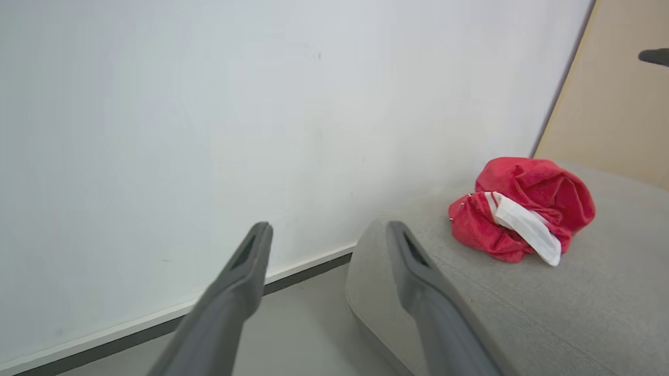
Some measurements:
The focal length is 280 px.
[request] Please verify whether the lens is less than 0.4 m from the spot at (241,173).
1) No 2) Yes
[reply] 1
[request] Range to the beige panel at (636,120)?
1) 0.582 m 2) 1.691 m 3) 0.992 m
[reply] 3
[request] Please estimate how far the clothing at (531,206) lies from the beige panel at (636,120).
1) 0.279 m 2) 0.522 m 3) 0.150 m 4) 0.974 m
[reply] 4
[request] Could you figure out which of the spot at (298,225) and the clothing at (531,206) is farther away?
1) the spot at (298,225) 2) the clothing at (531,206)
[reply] 1
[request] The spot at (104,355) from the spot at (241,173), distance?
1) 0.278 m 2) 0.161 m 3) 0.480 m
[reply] 3
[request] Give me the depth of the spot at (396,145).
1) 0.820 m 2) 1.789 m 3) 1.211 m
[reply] 1
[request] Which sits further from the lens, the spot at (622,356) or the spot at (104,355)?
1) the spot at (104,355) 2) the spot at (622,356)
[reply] 1
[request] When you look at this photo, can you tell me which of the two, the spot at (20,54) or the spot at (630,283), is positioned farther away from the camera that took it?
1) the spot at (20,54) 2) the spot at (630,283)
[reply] 2
